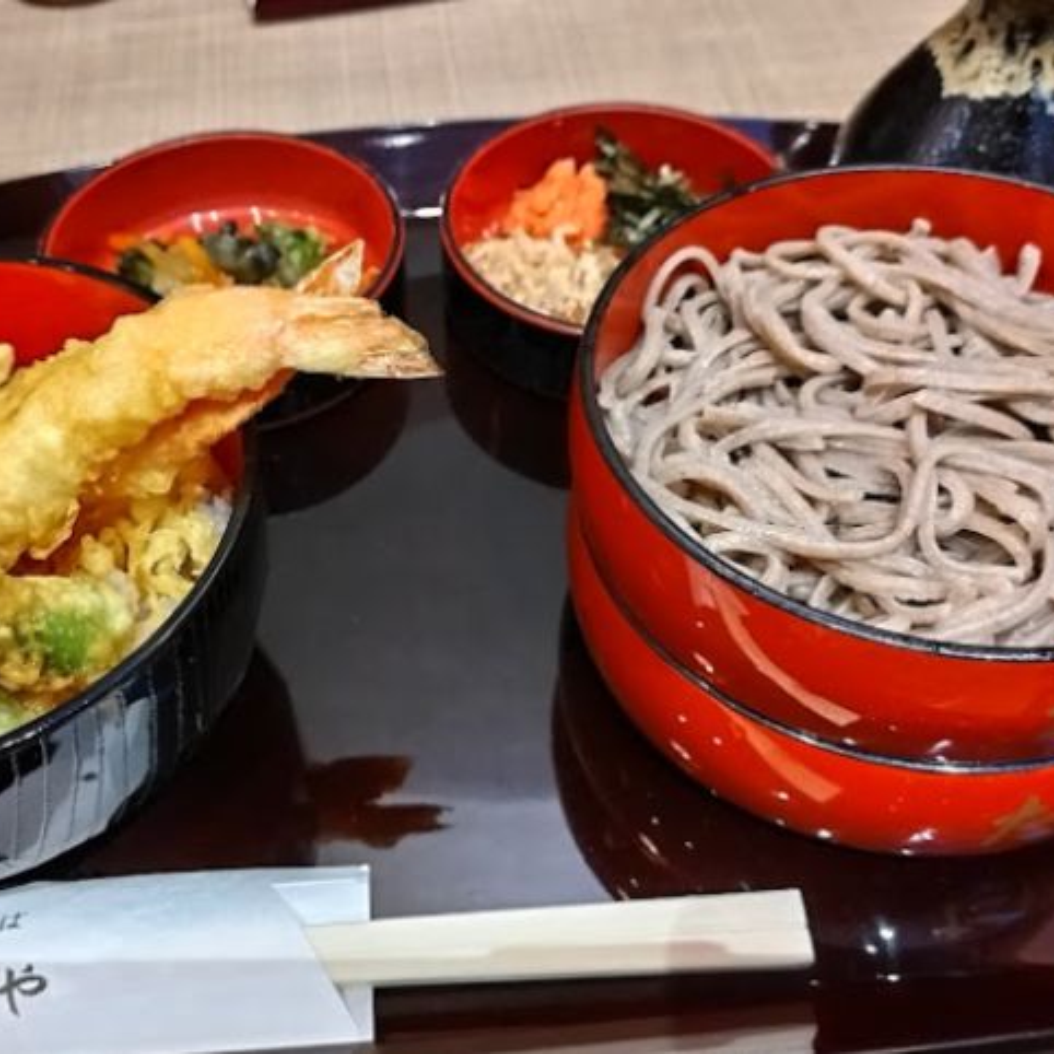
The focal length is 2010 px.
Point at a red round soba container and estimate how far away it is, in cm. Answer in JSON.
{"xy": [851, 773], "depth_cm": 38.6}
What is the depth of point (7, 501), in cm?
39.8
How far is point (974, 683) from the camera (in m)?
0.362
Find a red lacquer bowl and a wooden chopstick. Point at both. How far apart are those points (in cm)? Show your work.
Red lacquer bowl: pixel (858, 654), depth ≈ 36.2 cm
Wooden chopstick: pixel (574, 943), depth ≈ 38.8 cm
Difference across the image ≈ 7.5 cm
Depth difference = 38.8 - 36.2 = 2.6 cm
Total distance = √(difference across the image² + depth difference²) = √(7.5² + 2.6²) = 7.9 cm
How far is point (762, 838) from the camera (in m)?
0.419
